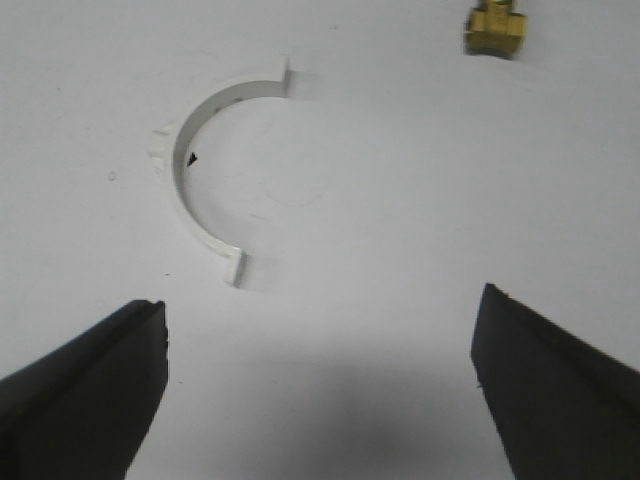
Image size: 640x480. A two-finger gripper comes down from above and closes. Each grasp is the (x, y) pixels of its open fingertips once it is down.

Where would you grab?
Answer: [[152, 152], [201, 161]]

